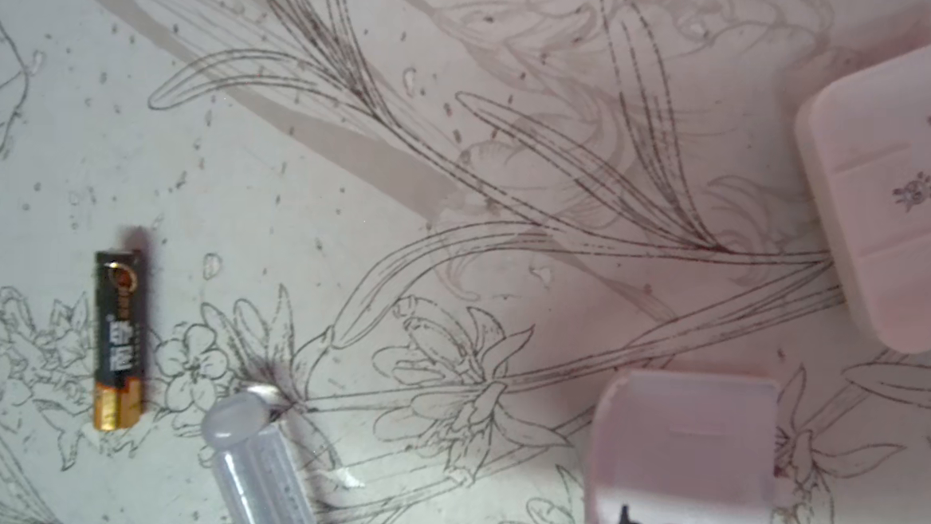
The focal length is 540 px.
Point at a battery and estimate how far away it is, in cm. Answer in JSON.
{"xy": [120, 265], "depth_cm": 13.7}
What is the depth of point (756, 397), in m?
0.125
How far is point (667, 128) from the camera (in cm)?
12.6
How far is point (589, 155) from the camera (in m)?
0.128
